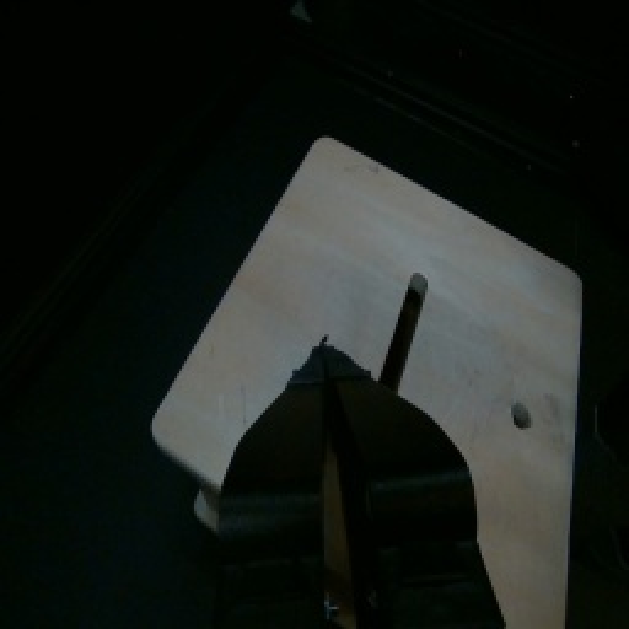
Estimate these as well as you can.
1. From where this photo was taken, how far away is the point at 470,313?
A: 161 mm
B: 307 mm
A
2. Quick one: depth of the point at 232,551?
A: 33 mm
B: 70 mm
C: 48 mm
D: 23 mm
B
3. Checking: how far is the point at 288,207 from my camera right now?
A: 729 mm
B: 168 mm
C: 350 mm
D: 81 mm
B
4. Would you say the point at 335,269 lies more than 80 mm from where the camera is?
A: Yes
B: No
A
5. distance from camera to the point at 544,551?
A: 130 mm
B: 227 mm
A
